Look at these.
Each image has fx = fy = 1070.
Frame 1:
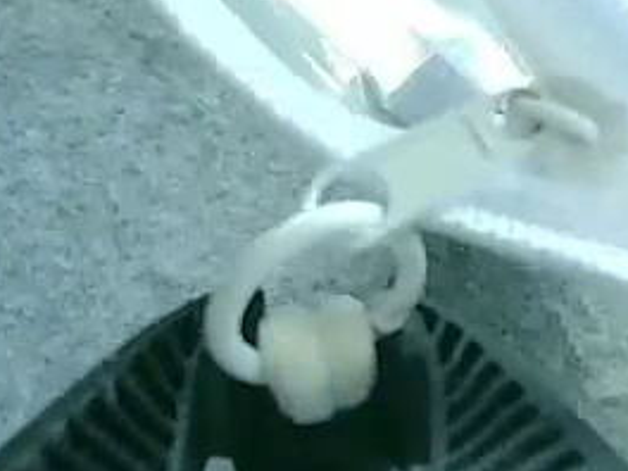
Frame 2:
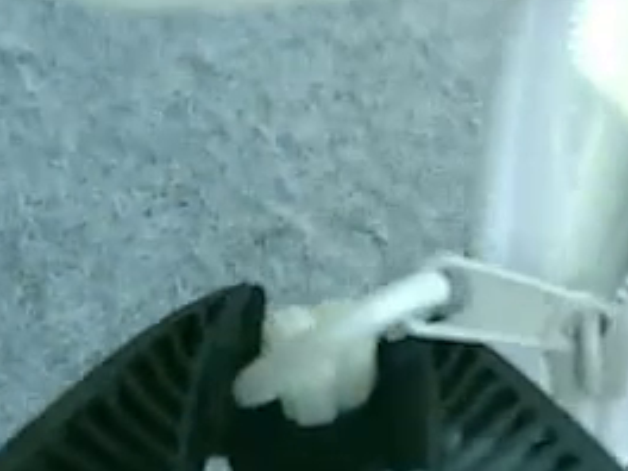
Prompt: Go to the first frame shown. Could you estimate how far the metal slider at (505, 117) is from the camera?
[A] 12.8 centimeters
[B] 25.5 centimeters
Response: [A]

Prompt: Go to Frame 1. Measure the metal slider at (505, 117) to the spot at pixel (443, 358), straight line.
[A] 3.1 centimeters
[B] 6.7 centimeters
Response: [A]

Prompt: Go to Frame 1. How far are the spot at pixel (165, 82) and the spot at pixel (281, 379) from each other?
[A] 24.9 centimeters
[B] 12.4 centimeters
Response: [A]

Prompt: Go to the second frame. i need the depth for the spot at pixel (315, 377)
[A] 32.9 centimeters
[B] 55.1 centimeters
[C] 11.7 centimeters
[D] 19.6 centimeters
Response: [C]

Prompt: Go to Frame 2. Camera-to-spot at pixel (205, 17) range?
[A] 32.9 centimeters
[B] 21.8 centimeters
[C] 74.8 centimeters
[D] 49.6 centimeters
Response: [A]

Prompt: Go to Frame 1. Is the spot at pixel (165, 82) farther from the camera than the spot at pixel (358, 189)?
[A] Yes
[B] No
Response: [A]

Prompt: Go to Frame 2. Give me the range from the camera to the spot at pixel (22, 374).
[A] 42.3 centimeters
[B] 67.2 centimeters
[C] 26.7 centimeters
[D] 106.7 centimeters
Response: [C]

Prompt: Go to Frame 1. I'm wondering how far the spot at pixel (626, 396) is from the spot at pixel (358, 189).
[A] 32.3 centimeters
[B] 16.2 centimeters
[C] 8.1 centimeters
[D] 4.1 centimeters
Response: [B]

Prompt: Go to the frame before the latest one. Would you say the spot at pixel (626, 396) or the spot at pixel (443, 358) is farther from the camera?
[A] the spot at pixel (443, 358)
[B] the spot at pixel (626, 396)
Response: [B]

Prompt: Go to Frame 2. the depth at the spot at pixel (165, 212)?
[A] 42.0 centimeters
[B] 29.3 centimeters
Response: [B]

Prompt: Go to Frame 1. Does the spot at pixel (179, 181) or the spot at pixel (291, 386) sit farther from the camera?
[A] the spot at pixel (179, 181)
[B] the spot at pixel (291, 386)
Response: [A]

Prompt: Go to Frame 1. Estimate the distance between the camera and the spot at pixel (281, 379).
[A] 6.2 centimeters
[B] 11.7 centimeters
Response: [B]

